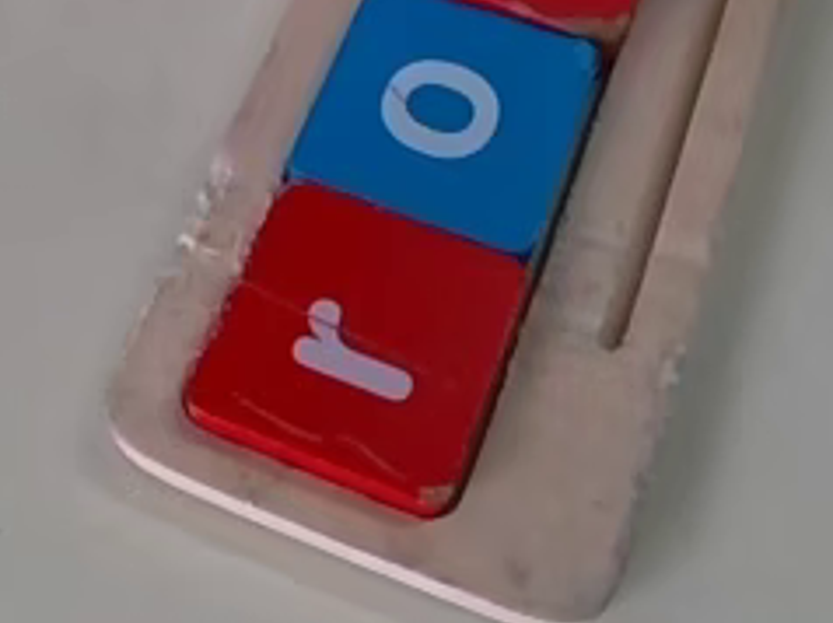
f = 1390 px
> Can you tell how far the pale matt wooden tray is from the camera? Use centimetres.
14.9 centimetres
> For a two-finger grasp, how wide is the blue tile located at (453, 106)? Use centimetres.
3.1 centimetres
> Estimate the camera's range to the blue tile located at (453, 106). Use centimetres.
16.9 centimetres
